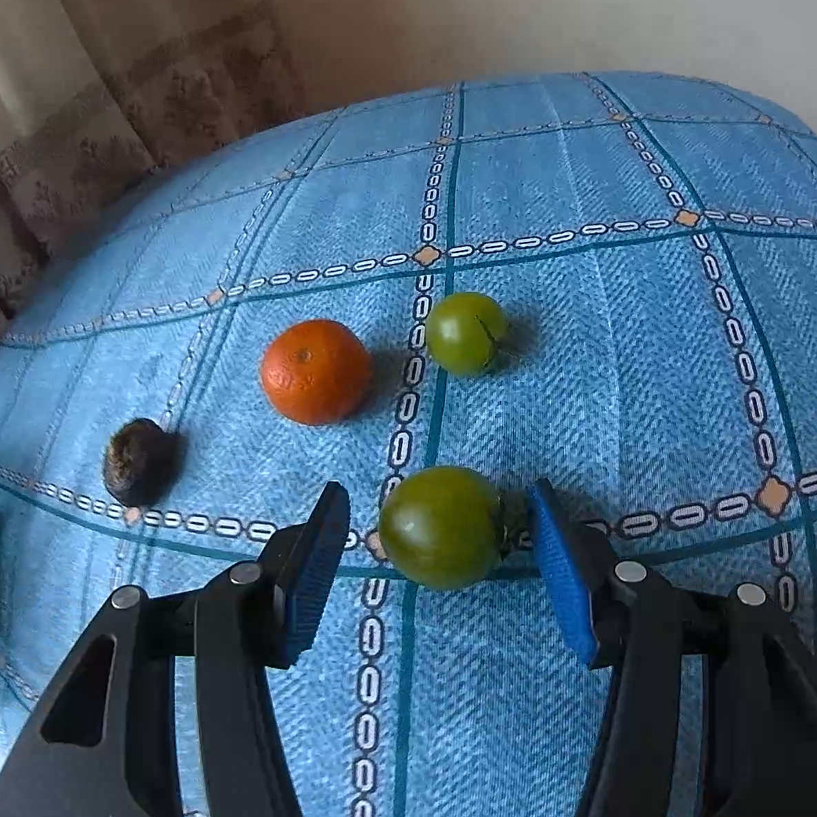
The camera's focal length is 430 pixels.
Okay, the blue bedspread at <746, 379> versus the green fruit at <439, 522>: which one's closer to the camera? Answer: The green fruit
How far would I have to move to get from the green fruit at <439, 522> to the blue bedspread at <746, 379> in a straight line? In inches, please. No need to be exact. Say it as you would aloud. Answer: Five inches
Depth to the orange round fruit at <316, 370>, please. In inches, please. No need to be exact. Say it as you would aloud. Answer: Five inches
